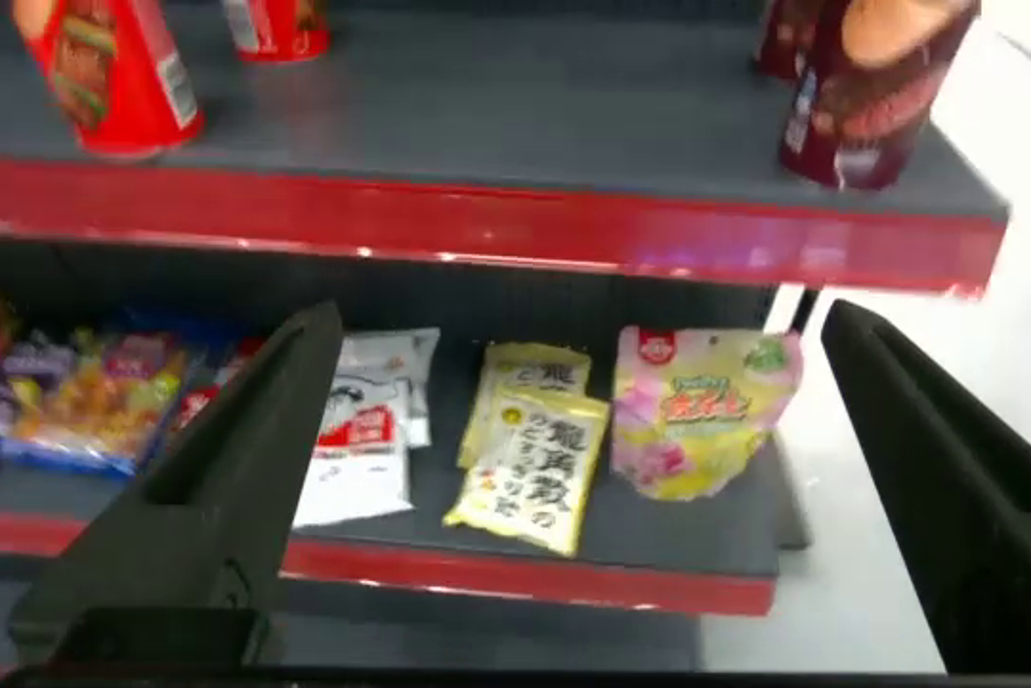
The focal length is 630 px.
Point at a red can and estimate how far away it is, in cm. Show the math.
Location: (102, 46)
Endpoints: (52, 90), (170, 42)
Apparent size = sqrt((170 - 52)^2 + (90 - 42)^2) = 127 px
Actual size ≈ 6.1 cm
Distance from the camera = focal length * actual size / apparent size = 630 * 6.1 / 127 = 30.3 cm
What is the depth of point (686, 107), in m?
0.401
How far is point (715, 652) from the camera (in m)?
1.048
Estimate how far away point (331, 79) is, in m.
0.436
